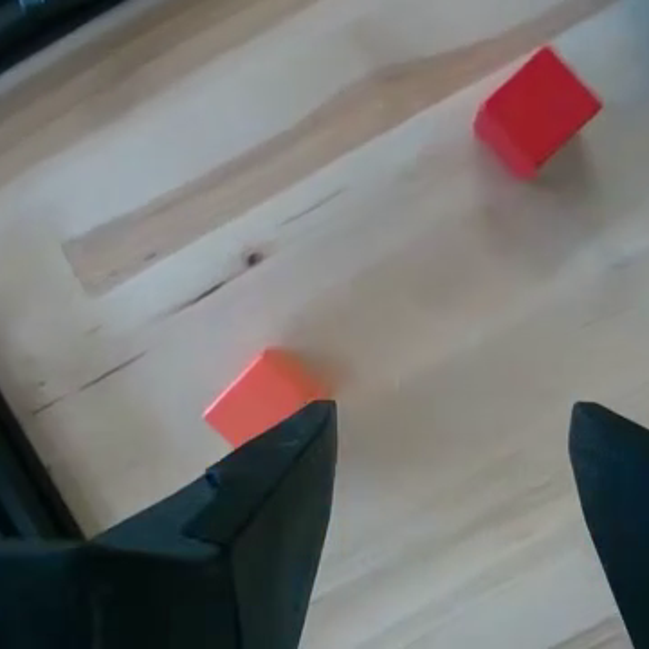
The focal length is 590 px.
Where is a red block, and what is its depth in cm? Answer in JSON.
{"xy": [538, 110], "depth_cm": 19.5}
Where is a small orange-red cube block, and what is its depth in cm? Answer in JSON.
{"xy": [273, 388], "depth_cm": 19.9}
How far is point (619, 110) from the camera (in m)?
0.22
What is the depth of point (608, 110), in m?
0.22
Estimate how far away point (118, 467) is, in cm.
23.1
